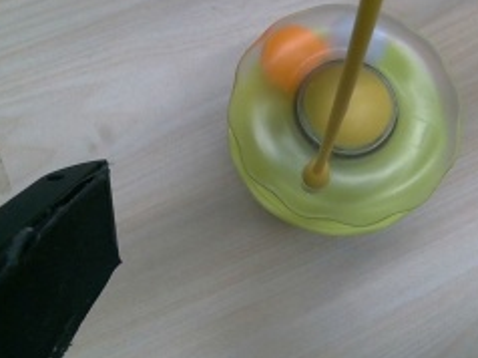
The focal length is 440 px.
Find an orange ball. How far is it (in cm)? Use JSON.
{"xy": [294, 51], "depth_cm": 16.2}
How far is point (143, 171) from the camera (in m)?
0.203
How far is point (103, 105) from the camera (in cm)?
20.7
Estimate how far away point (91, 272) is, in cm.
8.1
